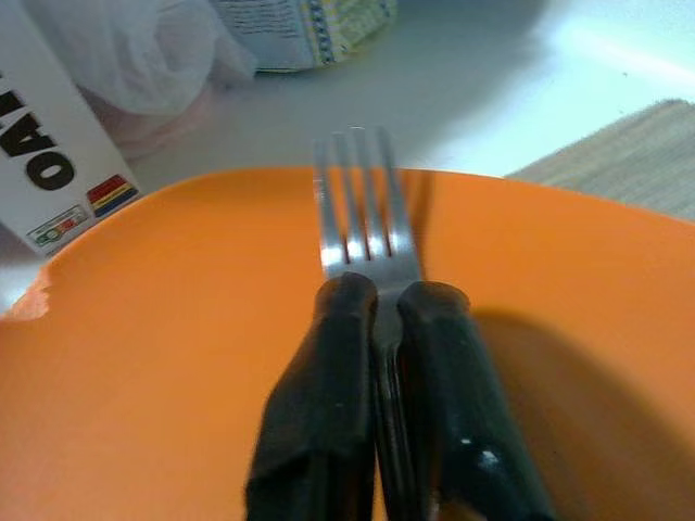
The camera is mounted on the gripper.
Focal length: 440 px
### Between the surface at x=655, y=136 and the surface at x=34, y=403, how far is it? Tell me briefly.
Taking depth into account, the surface at x=34, y=403 and the surface at x=655, y=136 are 19.0 centimeters apart.

### Between the surface at x=395, y=499 and the surface at x=257, y=447, how far is it? Tell me briefly.
Taking depth into account, the surface at x=257, y=447 and the surface at x=395, y=499 are 2.7 centimeters apart.

### Between the surface at x=128, y=189 and the surface at x=519, y=40, how far is it? Tell me briefly.
Taking depth into account, the surface at x=519, y=40 and the surface at x=128, y=189 are 17.6 centimeters apart.

### What's the depth of the surface at x=519, y=40 in this frame? Tell me briefly.
Along the camera's viewing axis, the surface at x=519, y=40 is 19.3 centimeters out.

### For this image, determine the depth of the surface at x=257, y=447. Tell me briefly.
In this image, the depth of the surface at x=257, y=447 is roughly 6.0 centimeters.

### Please determine whether the surface at x=34, y=403 is closer to the camera than the surface at x=395, y=499. (yes/no)
No.

### In this picture, how far from the camera is the surface at x=128, y=189? Tell me briefly.
The surface at x=128, y=189 has a depth from the camera of 16.5 centimeters.

